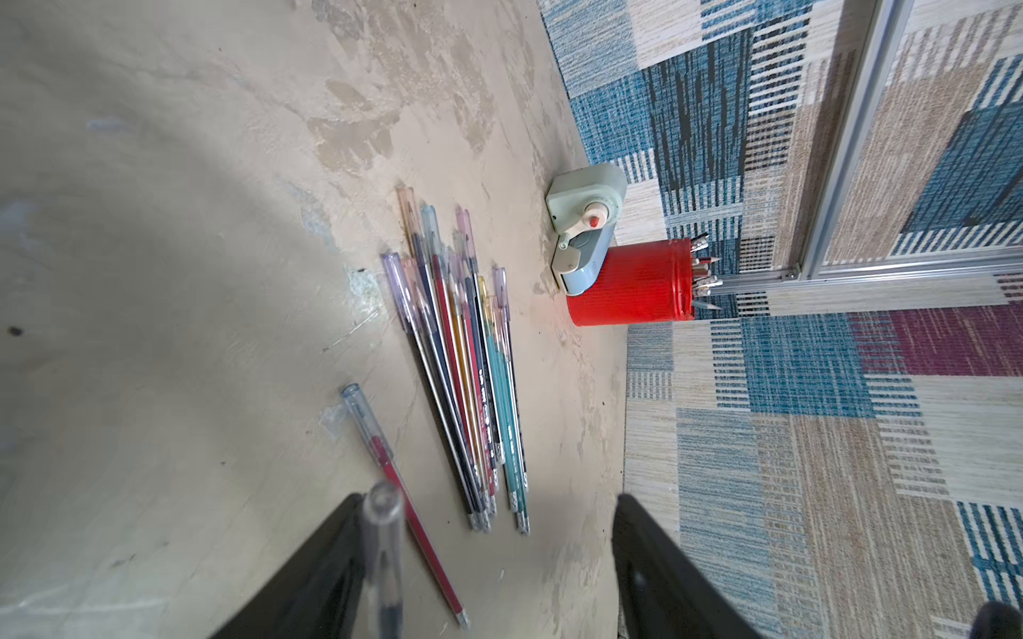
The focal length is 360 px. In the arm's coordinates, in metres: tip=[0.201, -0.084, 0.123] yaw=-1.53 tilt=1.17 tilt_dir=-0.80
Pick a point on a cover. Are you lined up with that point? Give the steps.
Cover: at (382, 531)
Going straight down, the gripper lands at: (269, 467)
Error right in the image ~ -0.021 m (measured in the arm's xy plane; from this camera angle, the point appears right of the landing spot)
Error up in the image ~ -0.001 m
Image right, in the arm's axes = (cos(yaw), sin(yaw)) = (cos(-1.53), sin(-1.53)) = (0.041, -0.999)
Image up, in the arm's axes = (-sin(yaw), cos(yaw)) = (0.999, 0.041)
Move = error right * image right + error up * image up = -0.021 * (0.041, -0.999) + (-0.001) * (0.999, 0.041) = (-0.002, 0.021) m
Target = tip + move = (0.201, -0.084) + (-0.002, 0.021) = (0.199, -0.063) m
Distance to move = sqrt((-0.002)**2 + 0.021**2) = 0.021 m
Lined up (within 0.02 m)? 0.021 >= 0.02, so no
